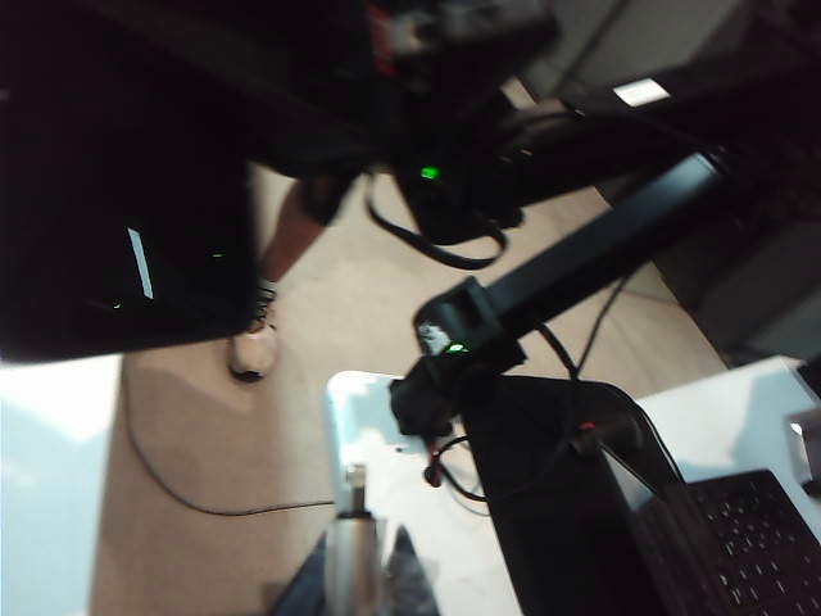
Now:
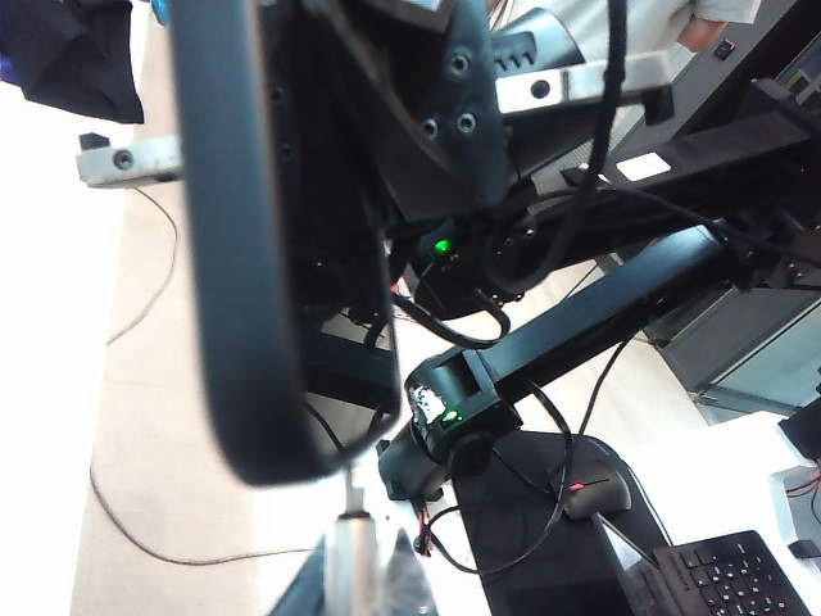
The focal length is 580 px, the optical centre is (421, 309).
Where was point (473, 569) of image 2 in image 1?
[482, 496]
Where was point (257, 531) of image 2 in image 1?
[287, 485]
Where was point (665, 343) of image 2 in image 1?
[695, 305]
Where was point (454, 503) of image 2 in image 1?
[462, 435]
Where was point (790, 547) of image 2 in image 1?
[804, 486]
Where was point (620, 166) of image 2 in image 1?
[617, 90]
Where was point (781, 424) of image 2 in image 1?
[801, 370]
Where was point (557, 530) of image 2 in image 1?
[564, 462]
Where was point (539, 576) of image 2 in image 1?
[546, 506]
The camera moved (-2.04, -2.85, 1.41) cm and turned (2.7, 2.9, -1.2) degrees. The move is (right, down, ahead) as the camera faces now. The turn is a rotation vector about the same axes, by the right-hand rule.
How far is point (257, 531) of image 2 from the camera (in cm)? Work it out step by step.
In image 1: (287, 485)
Lens distortion: small
With the camera's turn undone = (287, 485) rotated by (-2.7, -2.9, 1.2) degrees = (249, 515)
Parallax in y = 515 - 531 = -16 px
Pixels from centre = 515 - 309 = 206 px
Depth = (focal length * move down - pixels from centre * move ahead) / parallax = (580 * (-2.85) - 206 * 1.41) / (-16) = (-1653 - 290.46) / (-16) = -1943.46 / (-16) = 121.5 cm
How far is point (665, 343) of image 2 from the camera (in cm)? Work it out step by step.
In image 1: (695, 305)
Lens distortion: small
With the camera's turn undone = (695, 305) rotated by (-2.7, -2.9, 1.2) degrees = (660, 337)
Parallax in y = 337 - 343 = -6 px, too small to triangulate
Estimated depth ~ 306.6 cm
